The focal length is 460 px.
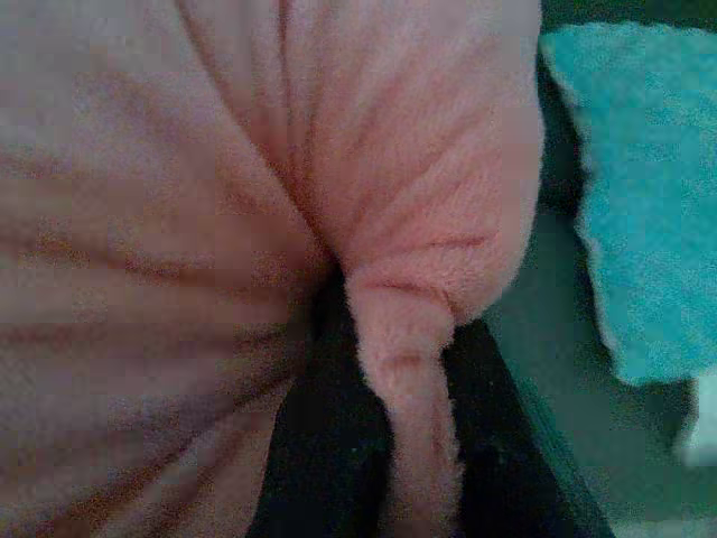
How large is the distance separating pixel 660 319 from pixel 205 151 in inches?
12.35

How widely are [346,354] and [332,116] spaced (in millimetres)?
41

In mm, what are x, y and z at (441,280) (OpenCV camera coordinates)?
(12, 2, 62)

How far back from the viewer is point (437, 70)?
0.071m

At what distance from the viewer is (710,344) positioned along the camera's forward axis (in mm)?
267

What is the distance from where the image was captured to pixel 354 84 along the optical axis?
0.074 meters

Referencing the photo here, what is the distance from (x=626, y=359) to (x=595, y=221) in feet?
0.322

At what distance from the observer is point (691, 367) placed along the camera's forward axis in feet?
0.901

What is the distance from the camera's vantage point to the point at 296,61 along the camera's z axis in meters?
0.075

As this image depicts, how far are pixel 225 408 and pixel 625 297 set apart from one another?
0.305 meters

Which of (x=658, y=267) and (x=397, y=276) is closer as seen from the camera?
(x=397, y=276)

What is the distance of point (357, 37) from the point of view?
0.075 m

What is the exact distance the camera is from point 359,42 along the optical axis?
0.246 feet

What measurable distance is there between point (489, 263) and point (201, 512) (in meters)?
0.057

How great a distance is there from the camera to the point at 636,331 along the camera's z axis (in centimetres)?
29.7

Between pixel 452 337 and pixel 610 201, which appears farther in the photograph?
pixel 610 201

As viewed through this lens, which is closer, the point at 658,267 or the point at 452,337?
the point at 452,337

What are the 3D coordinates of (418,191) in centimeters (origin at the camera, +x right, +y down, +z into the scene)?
(0.9, -1.2, 7.0)

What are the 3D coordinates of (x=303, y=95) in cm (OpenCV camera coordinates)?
(-0.9, -2.9, 7.6)

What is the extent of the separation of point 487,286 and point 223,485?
51 millimetres

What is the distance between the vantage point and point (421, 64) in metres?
0.071
